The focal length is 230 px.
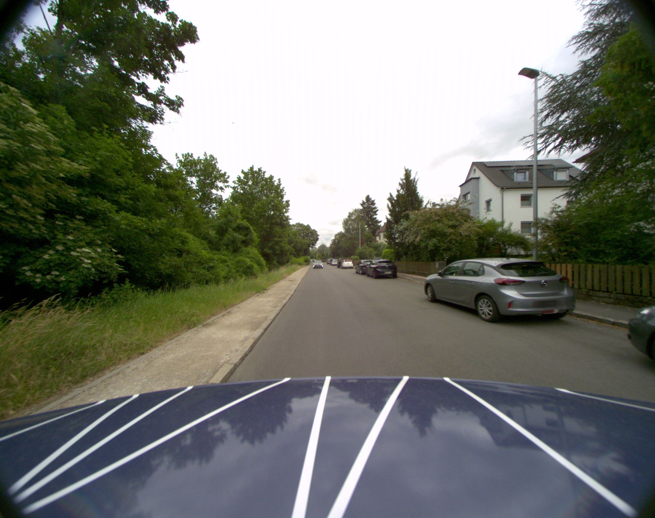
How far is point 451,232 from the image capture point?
46.1ft

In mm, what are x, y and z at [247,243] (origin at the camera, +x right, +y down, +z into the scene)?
(-7200, -1583, 20470)

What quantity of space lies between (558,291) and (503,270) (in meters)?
1.00

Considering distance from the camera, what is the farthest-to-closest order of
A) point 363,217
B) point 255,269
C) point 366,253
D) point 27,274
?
point 363,217, point 366,253, point 255,269, point 27,274

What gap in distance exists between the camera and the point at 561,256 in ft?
24.4

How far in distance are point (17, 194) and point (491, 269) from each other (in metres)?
9.49

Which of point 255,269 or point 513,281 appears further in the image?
point 255,269

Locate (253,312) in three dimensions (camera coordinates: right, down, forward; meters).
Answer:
(-2.39, 1.61, 7.30)

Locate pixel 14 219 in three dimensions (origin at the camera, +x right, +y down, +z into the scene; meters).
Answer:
(-5.33, -0.70, 3.89)

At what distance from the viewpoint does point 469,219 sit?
15338 millimetres

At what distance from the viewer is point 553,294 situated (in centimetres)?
468

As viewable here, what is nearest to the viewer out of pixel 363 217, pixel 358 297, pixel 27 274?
pixel 27 274

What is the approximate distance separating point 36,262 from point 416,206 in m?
20.8

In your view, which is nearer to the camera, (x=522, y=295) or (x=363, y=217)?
(x=522, y=295)

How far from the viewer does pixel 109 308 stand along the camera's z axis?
585cm

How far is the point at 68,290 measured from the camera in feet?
16.1

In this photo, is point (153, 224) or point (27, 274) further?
point (153, 224)

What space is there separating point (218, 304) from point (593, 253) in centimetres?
1147

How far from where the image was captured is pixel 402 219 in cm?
1997

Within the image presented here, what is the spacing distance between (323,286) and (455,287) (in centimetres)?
902

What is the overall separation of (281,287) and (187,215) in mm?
11380

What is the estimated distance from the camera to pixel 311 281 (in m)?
17.5

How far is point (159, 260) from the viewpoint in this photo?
7.84 m
